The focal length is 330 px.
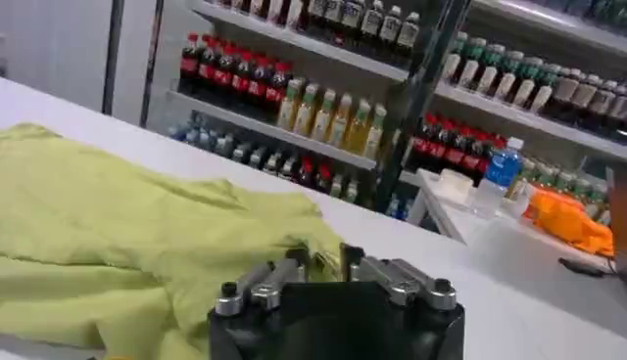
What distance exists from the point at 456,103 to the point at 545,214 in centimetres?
74.1

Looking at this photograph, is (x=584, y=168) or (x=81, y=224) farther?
(x=584, y=168)

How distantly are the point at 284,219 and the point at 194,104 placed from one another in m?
1.019

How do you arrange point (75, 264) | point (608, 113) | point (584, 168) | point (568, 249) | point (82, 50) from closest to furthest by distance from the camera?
point (75, 264) < point (568, 249) < point (608, 113) < point (584, 168) < point (82, 50)

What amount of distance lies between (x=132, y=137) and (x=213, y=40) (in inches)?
35.13

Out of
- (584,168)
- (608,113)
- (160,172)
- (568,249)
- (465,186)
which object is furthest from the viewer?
(584,168)

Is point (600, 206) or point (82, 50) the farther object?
point (82, 50)

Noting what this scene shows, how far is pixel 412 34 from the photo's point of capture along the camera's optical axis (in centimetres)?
120.2

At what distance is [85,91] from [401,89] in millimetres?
1882

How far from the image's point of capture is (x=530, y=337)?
37.9cm

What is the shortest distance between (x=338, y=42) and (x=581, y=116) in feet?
3.262

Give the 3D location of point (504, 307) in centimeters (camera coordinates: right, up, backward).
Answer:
(24.6, -16.0, -42.4)

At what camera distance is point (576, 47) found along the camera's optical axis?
1.265 m

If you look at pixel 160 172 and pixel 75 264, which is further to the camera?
pixel 160 172

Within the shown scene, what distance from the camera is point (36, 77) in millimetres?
1974

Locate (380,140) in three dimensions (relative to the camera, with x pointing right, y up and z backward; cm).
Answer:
(25.3, 18.3, -129.8)

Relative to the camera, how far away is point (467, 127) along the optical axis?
1.296 m

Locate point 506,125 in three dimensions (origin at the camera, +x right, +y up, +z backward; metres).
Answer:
(0.856, 0.275, -1.460)

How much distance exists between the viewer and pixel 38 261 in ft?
0.821

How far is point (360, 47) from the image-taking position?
4.133 feet

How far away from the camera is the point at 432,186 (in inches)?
37.35

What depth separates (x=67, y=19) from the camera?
1853 millimetres

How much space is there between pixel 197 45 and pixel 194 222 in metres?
1.138
